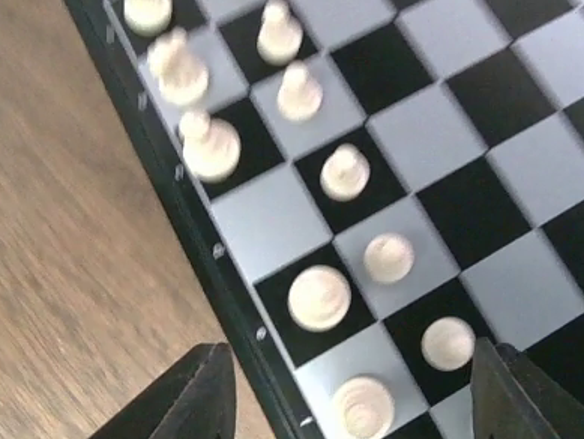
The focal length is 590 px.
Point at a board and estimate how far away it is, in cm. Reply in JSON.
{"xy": [562, 14], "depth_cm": 22.6}
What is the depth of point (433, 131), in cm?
21.2
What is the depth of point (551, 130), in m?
0.212
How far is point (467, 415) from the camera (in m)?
0.186
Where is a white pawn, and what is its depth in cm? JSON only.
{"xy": [281, 32], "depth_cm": 21.7}
